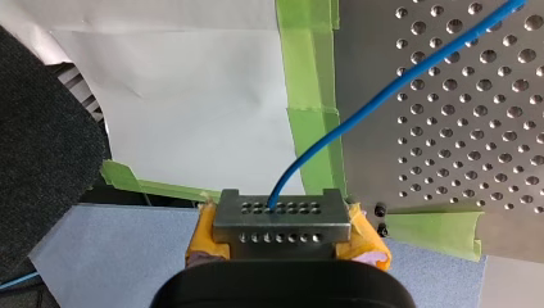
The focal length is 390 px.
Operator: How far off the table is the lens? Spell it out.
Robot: Twenty-four centimetres
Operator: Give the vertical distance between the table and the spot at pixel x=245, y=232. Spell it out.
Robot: Eighteen centimetres
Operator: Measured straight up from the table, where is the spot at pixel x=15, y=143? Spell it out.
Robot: Seven centimetres
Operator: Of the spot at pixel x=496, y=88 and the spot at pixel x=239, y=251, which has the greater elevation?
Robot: The spot at pixel x=239, y=251
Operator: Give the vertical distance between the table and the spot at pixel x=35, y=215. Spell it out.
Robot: Ten centimetres
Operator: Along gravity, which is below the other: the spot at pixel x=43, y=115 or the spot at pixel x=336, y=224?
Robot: The spot at pixel x=43, y=115
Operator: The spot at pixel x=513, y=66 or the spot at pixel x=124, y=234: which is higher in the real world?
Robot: The spot at pixel x=124, y=234
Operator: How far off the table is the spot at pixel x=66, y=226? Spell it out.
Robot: Five centimetres
